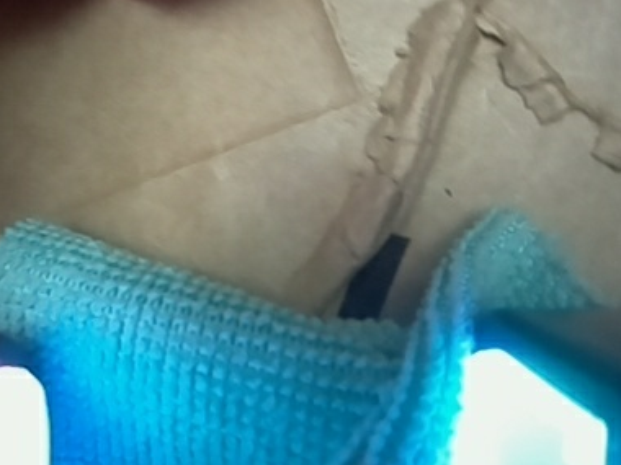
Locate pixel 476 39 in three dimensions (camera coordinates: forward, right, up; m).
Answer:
(0.088, 0.027, 0.031)

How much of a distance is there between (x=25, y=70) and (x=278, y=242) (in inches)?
2.29

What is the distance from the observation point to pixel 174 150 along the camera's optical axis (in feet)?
0.30

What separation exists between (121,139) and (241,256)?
0.100 ft

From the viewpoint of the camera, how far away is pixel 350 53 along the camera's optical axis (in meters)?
0.09

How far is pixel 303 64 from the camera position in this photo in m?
0.09

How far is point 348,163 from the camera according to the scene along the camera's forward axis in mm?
91

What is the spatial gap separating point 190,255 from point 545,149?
0.06 metres

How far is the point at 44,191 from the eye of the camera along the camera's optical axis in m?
0.10

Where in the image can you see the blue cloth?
[267,413]

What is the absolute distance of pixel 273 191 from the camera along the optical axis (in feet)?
0.30

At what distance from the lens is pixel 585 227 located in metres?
0.09

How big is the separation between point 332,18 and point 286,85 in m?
0.01

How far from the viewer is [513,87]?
3.46 inches

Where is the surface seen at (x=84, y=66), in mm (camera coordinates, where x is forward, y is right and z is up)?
(92, -41, 30)
